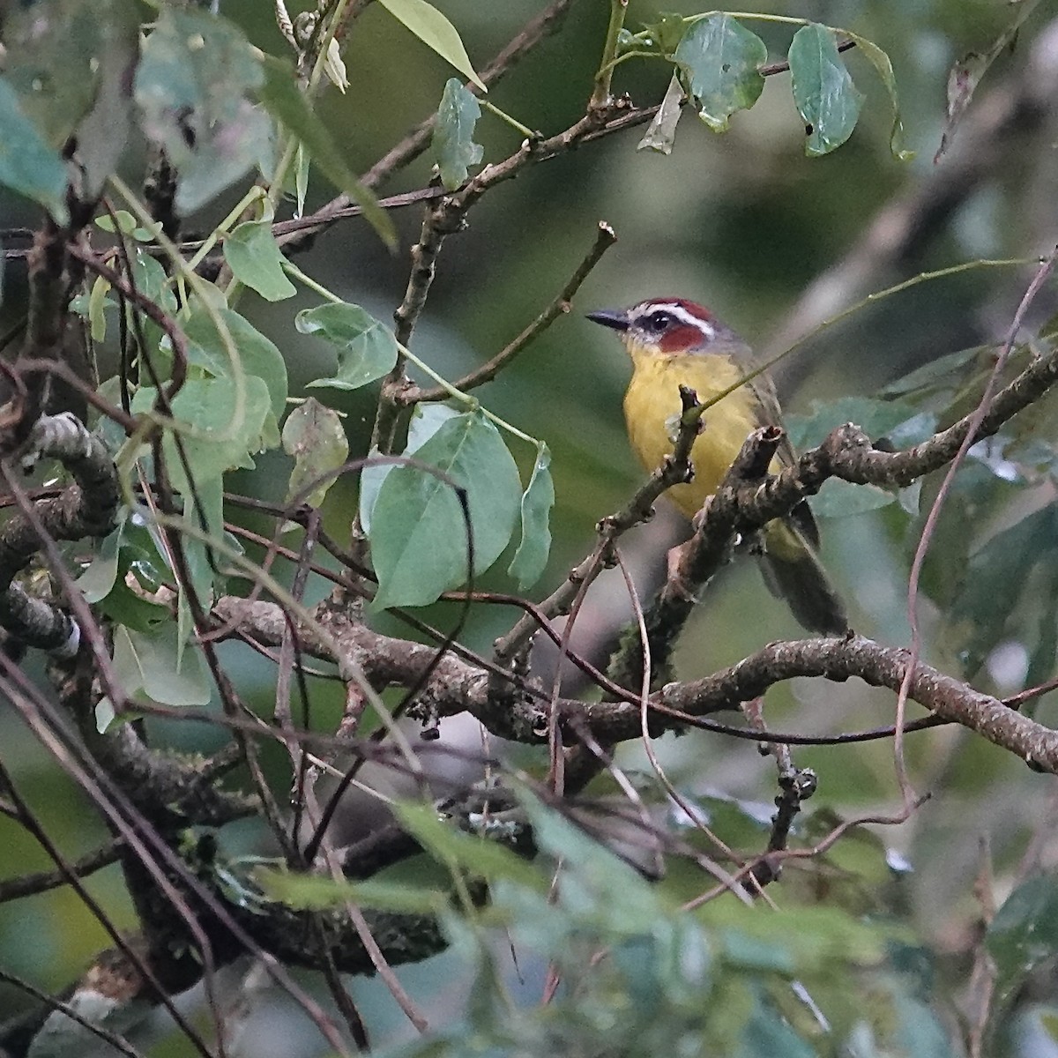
How far is the point at (127, 641) from me, looking through this camera (cm)?
Answer: 73.6 centimetres
I want the depth gap: how far behind the leaf with holes @ (201, 101) is the wet leaf @ (822, 90) (cm)?
Answer: 12.6 centimetres
Give me the depth of the point at (1023, 443). Report lengths in cm.
Answer: 87.7 centimetres
What's the spatial distance between the wet leaf @ (822, 90) and the leaf with holes @ (201, 101) (cm)?
Answer: 21.9 centimetres
